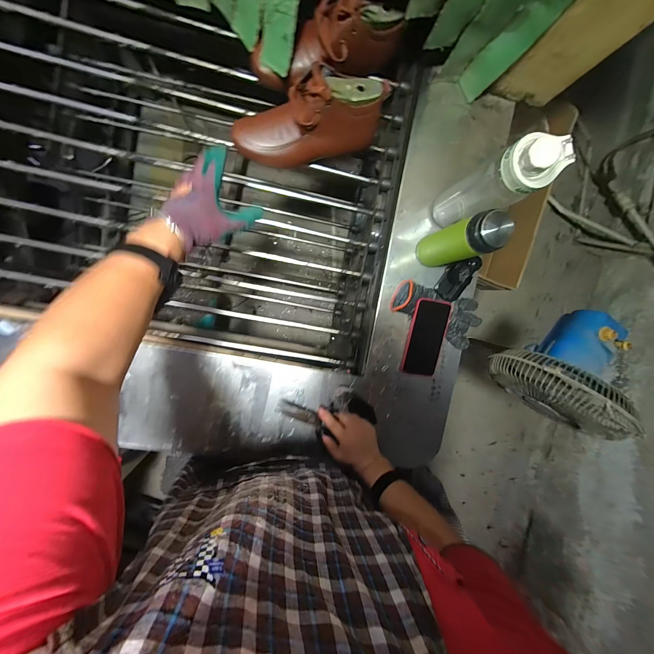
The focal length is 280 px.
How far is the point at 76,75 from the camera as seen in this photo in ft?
2.32

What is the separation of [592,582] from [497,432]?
0.63m

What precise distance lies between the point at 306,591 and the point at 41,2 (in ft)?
3.96

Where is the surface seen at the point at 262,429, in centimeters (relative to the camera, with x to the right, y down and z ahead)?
(-13.2, 20.8, 56.9)

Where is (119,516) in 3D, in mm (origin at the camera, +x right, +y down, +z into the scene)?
(-158, 144, 212)

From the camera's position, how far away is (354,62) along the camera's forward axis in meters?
0.52

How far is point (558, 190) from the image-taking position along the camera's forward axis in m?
1.35

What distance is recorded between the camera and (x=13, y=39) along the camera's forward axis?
614mm

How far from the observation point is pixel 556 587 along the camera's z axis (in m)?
1.25

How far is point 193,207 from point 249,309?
0.87 metres

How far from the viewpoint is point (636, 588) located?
1.04 meters

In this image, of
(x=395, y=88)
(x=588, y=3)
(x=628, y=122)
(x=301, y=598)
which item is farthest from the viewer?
(x=628, y=122)

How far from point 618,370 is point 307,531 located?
1.52m

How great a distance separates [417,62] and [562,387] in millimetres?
674

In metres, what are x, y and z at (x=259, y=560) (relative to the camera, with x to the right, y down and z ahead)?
(-0.055, 0.189, 0.226)

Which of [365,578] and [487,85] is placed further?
[487,85]

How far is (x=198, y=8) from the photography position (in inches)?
19.48

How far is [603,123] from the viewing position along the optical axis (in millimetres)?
1203

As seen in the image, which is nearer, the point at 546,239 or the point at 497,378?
the point at 497,378

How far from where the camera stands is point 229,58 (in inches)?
31.02

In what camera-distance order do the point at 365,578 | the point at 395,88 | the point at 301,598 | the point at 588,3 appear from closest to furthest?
the point at 301,598 → the point at 365,578 → the point at 588,3 → the point at 395,88

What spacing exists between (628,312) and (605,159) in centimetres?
64.5

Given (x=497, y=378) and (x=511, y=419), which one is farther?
(x=511, y=419)
